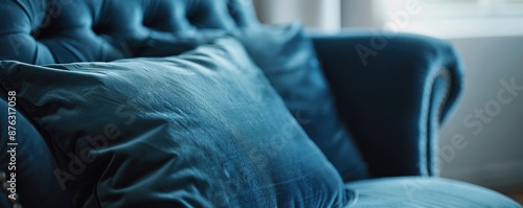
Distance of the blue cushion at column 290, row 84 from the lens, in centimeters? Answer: I'd estimate 231.4 cm.
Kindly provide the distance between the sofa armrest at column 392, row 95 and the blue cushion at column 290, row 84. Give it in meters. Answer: My estimate is 0.226 m.
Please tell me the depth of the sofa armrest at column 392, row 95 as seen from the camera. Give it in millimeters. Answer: 2378 mm, roughly.
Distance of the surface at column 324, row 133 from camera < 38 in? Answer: no
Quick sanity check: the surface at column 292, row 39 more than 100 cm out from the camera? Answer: yes
